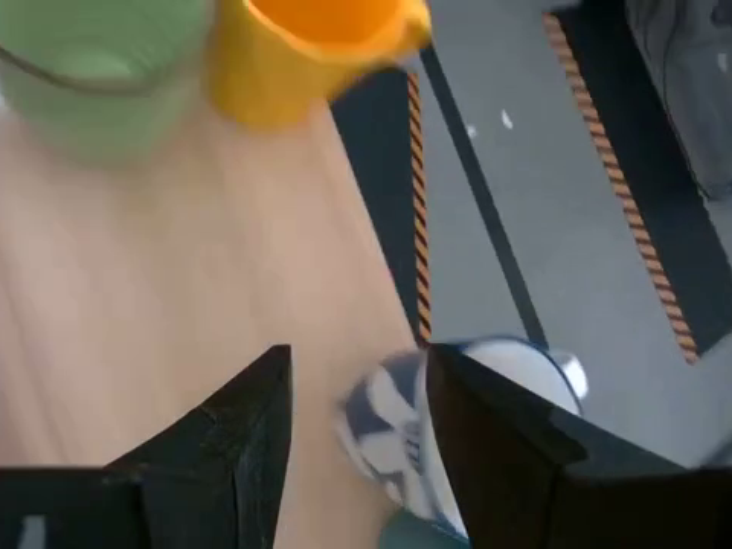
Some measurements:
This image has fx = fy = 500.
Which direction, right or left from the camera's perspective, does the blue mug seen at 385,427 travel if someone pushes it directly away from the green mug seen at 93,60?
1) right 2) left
1) right
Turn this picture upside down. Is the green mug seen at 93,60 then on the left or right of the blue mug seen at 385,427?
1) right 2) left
1) right
